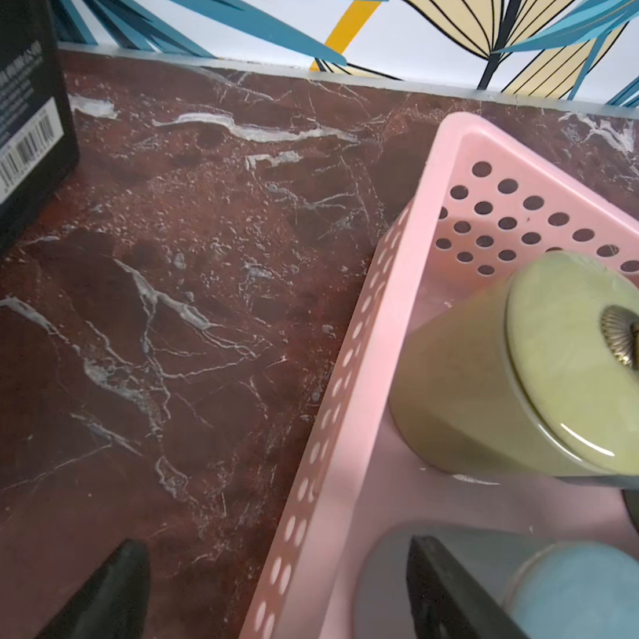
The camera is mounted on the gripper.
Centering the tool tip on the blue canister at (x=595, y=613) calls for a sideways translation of 0.09 m to the right.
